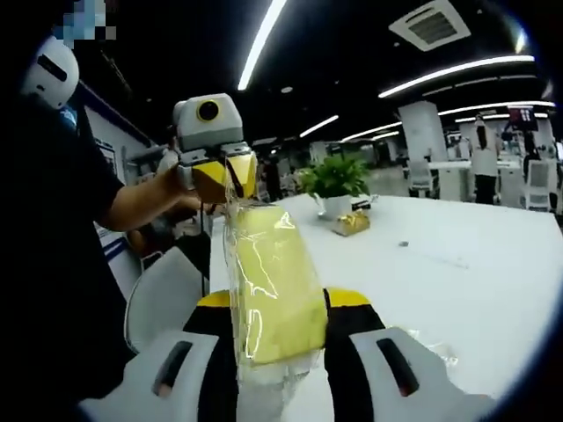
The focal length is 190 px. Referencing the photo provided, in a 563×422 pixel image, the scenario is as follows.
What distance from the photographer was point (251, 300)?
7.2cm

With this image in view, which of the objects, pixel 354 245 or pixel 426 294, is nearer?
pixel 426 294

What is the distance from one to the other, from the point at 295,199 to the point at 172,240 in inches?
51.60

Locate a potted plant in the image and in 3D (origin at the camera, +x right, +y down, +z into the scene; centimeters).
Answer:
(336, 179), at (25.4, -13.9, 86.1)

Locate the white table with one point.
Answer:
(457, 255)

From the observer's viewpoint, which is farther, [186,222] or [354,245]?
[186,222]

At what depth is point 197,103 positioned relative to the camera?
0.169 m

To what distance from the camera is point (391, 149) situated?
477.2cm

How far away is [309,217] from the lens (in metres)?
1.155

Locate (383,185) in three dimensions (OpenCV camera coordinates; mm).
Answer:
(2777, -663, 4632)

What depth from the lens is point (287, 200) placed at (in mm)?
2029

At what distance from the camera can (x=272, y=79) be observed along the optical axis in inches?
117.20

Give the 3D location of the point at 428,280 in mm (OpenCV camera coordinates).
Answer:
(344, 171, 315)

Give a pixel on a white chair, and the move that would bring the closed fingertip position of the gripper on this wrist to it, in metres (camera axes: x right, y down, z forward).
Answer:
(163,299), offset (-0.290, 0.155, 0.199)

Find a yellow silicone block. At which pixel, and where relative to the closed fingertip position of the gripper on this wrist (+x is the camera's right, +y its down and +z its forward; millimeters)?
(268, 290), offset (-18, -19, -51)

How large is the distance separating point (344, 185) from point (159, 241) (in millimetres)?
1869

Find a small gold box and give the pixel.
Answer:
(352,221)

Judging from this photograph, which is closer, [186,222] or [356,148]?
[186,222]

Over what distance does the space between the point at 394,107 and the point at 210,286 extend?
20.611 ft

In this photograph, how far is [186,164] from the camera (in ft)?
0.496

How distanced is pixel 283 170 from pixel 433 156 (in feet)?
15.295

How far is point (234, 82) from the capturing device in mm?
2742
